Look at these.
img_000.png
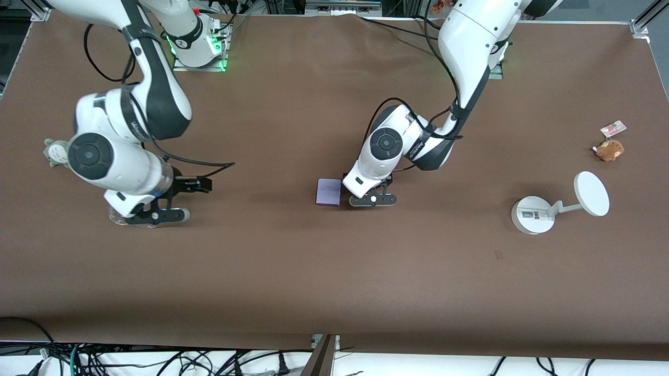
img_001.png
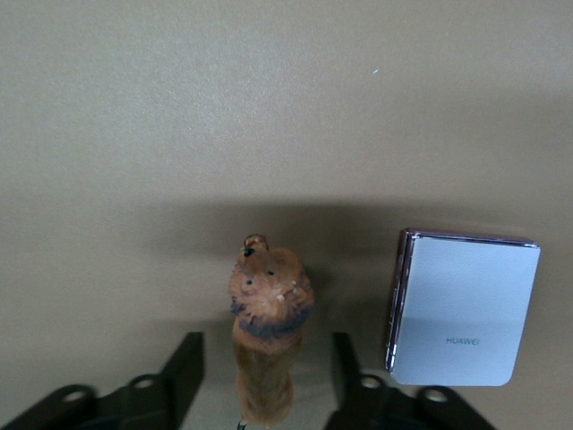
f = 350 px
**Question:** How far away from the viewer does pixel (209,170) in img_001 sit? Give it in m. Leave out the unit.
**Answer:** 0.178

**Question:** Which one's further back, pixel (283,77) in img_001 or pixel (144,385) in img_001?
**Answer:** pixel (283,77) in img_001

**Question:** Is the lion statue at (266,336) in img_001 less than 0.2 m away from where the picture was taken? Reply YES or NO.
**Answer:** YES.

